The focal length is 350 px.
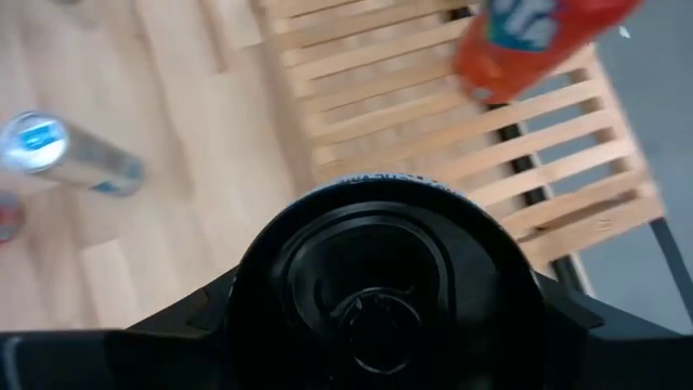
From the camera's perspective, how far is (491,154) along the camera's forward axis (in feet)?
0.89

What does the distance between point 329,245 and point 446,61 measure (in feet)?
0.80

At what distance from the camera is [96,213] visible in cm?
39.6

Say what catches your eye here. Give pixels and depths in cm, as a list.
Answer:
- can (374, 272): 8.0 cm

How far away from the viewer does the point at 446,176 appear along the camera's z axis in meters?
0.27

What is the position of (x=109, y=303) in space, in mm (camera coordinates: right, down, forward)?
(-256, 116, 384)

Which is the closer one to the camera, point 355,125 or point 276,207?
point 355,125

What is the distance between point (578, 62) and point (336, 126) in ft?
0.71

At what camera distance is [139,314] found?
1.265 ft

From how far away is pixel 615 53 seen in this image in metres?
1.47

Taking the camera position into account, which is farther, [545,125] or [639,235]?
[639,235]

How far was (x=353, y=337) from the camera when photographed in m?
0.08

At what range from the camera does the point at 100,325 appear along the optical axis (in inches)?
14.96

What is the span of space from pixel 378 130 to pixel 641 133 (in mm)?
1670

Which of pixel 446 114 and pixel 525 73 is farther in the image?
pixel 446 114

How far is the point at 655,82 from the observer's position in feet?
4.83

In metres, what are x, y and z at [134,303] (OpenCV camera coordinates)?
(-0.230, 0.117, 0.386)

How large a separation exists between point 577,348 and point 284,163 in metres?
0.39
